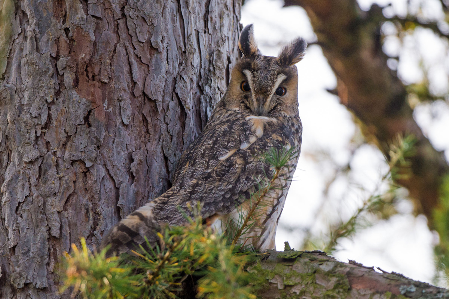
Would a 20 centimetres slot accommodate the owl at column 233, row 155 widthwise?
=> yes
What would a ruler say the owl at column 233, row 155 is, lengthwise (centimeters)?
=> 34.1
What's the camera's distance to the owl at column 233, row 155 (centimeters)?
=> 65.0
